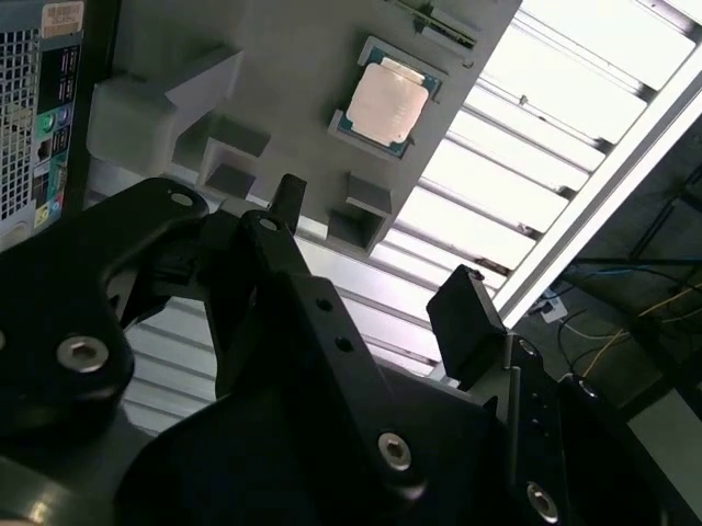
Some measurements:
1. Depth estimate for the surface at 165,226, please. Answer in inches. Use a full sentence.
The surface at 165,226 has a depth from the camera of 3.6 inches.
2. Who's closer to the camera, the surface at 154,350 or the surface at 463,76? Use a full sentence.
Of the surface at 154,350 and the surface at 463,76, nearest the camera position is the surface at 463,76.
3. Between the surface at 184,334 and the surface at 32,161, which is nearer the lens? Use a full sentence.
Of the surface at 32,161 and the surface at 184,334, the shallower in depth is the surface at 32,161.
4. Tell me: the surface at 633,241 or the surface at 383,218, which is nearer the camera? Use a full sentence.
Comparing the surface at 633,241 and the surface at 383,218, the smaller distance from the camera belongs to the surface at 383,218.
